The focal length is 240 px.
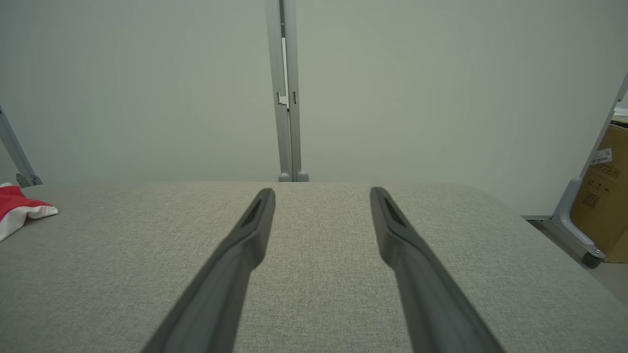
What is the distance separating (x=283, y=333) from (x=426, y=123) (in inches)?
26.90

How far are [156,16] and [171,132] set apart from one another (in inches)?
12.33

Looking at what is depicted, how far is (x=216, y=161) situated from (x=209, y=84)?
0.781 feet

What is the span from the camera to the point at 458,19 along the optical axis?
596mm

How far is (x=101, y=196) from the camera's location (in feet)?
1.394

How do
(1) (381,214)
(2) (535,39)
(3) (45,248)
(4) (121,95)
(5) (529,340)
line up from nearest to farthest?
(1) (381,214) < (5) (529,340) < (3) (45,248) < (2) (535,39) < (4) (121,95)

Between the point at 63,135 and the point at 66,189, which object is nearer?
the point at 66,189

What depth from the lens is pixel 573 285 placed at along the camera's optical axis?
10.02 inches

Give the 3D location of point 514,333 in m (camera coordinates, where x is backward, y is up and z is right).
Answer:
(-0.206, -0.141, 0.178)

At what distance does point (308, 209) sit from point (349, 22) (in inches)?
20.14

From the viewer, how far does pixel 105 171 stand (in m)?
0.808

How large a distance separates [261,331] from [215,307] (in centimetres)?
18.4

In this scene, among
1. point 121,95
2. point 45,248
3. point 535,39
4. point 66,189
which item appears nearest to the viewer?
point 45,248

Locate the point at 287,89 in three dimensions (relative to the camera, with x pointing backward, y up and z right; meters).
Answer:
(-0.689, 0.246, -0.078)

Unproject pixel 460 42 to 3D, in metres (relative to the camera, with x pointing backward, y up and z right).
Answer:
(-0.617, 0.347, 0.380)

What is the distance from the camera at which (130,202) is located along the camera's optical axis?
0.399 meters

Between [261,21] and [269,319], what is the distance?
0.663 m

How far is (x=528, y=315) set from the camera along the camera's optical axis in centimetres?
22.0

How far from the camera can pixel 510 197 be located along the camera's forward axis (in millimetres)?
806

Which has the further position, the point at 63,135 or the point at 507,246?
the point at 63,135

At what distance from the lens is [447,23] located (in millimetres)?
601

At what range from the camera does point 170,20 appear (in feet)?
1.997

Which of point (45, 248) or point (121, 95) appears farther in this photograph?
point (121, 95)
